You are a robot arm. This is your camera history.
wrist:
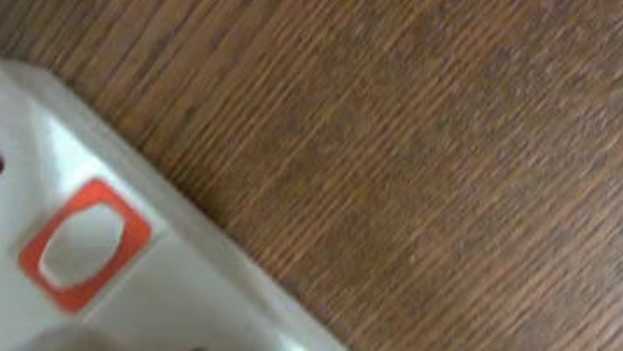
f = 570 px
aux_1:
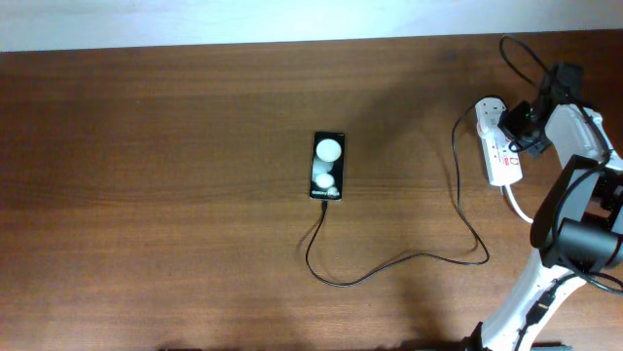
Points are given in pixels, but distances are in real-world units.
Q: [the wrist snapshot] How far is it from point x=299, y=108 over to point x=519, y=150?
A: ~4.5 centimetres
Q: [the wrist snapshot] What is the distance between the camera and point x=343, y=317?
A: ~12.0 centimetres
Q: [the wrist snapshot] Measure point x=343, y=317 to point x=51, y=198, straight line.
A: ~6.3 centimetres
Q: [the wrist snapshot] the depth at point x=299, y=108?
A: ~12.0 centimetres
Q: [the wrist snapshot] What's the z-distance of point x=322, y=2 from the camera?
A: ~11.8 centimetres
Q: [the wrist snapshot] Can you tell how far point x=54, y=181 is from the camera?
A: ~10.1 centimetres
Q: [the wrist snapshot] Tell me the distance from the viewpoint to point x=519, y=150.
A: ~11.3 centimetres
